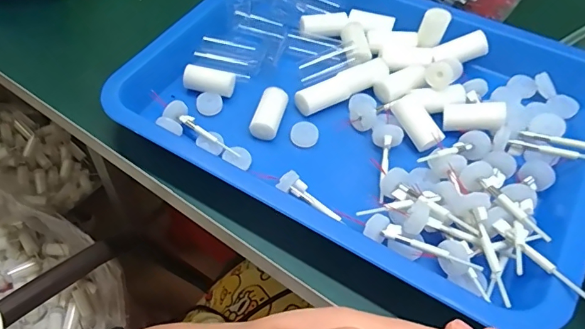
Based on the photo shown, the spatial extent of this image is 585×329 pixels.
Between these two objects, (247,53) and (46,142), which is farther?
(46,142)

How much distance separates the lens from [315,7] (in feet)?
1.435

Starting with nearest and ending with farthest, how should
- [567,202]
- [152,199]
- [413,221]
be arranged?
1. [413,221]
2. [567,202]
3. [152,199]

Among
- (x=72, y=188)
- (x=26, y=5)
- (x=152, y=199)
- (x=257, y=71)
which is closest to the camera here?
(x=257, y=71)

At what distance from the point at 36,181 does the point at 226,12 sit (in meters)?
0.592

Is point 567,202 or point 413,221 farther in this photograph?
point 567,202

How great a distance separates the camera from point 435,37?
403mm

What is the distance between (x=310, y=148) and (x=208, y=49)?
131 millimetres

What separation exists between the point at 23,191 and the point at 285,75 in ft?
2.084

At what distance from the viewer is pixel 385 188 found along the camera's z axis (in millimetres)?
316

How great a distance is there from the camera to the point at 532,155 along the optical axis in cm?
34.2

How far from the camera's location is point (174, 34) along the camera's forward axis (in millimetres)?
375

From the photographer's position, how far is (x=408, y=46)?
0.405 meters

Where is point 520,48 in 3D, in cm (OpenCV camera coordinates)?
(17.8, -9.2, 39.8)

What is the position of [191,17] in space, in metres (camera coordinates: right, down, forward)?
(-0.091, -0.128, 0.387)

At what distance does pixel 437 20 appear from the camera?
39.6 centimetres

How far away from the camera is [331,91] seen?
1.199 ft

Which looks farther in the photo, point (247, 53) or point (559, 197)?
point (247, 53)

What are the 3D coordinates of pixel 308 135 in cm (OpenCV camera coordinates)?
(1.0, -2.1, 34.4)

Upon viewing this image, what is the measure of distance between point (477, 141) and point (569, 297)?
0.401 feet

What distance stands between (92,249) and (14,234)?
35.9 cm

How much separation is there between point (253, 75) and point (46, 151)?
636mm

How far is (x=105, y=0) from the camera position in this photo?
17.65 inches
